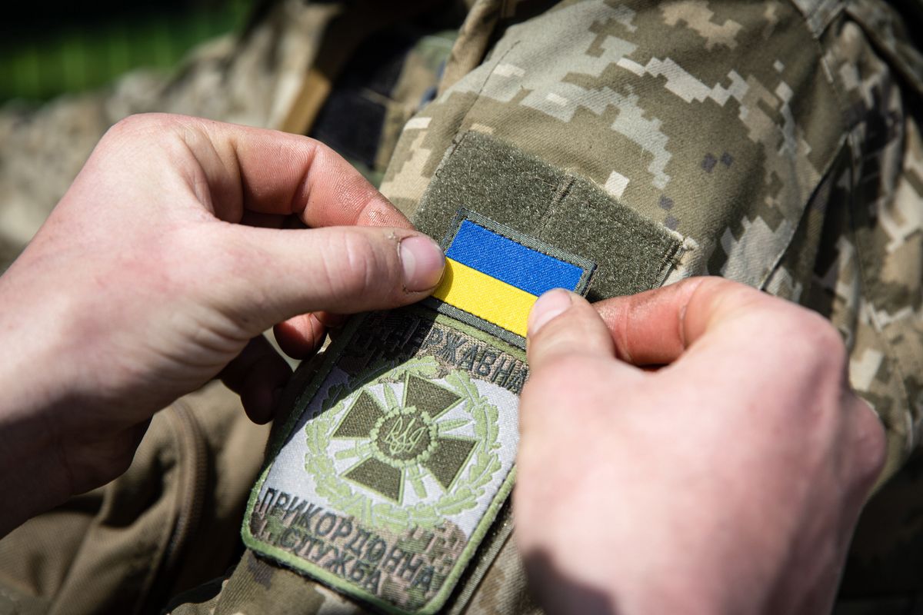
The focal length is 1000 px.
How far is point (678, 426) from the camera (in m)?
0.261
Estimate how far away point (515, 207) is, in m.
0.326
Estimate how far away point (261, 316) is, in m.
0.308
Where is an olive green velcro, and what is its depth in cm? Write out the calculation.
Position in the image: (550, 212)
Edge pixels: (439, 166), (672, 264)
Size in the image = √((672 - 439)² + (264 - 166)²) = 253 px
Real size ≈ 8.2 cm
Depth = focal length · real size / size in the image = 1000 · 8.2 / 253 = 32.4 cm
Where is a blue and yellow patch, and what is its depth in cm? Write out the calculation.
Position in the image: (502, 275)
Edge pixels: (444, 275), (589, 278)
Size in the image = √((589 - 444)² + (278 - 275)²) = 145 px
Real size ≈ 4.6 cm
Depth = focal length · real size / size in the image = 1000 · 4.6 / 145 = 31.7 cm
